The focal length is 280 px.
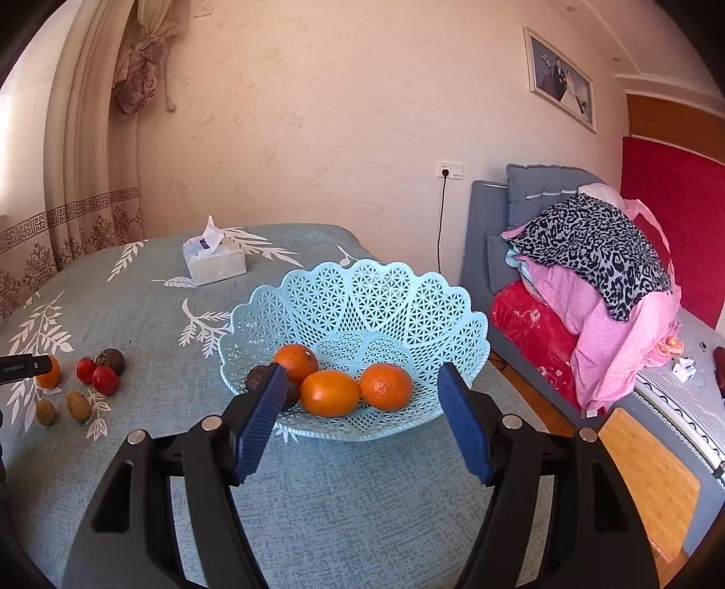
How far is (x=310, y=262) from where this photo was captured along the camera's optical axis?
474mm

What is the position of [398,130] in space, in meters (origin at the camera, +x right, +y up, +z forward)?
(0.195, 0.826, 1.197)

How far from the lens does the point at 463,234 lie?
155.4cm

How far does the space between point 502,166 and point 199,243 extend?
1.709 meters

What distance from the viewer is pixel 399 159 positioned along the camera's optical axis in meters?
1.265

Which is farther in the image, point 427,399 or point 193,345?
point 193,345

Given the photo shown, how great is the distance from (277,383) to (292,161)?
4.052ft

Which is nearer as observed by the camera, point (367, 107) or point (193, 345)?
point (193, 345)

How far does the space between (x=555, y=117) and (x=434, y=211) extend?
1406 millimetres

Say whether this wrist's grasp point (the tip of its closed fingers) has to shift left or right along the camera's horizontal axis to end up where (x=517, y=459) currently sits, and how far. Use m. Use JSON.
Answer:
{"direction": "right", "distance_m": 0.040}

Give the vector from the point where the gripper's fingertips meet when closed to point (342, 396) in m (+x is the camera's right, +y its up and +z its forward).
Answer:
(-0.013, -0.032, 0.056)

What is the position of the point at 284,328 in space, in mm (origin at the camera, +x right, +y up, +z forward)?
(-76, -31, 273)

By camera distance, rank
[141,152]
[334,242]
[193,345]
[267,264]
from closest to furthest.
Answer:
[193,345] < [267,264] < [334,242] < [141,152]

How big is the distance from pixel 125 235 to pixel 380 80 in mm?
1376

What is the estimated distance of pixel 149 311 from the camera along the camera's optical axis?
0.972 ft

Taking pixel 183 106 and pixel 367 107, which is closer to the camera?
pixel 183 106

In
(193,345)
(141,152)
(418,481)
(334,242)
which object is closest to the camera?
(418,481)

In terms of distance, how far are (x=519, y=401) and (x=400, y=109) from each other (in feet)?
4.571

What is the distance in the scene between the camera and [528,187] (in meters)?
1.256

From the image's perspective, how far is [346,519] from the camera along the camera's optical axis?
0.124 meters

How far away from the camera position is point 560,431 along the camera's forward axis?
34.28 inches

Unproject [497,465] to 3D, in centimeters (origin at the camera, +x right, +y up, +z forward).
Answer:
(3.7, -4.5, 5.8)

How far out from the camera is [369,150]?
120.5 cm

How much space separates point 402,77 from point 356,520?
1.567 metres

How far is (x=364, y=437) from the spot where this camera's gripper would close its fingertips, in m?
0.038

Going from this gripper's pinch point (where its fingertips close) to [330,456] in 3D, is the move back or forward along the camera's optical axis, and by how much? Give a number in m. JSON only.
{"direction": "forward", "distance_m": 0.038}

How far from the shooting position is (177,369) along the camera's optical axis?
21.8 centimetres
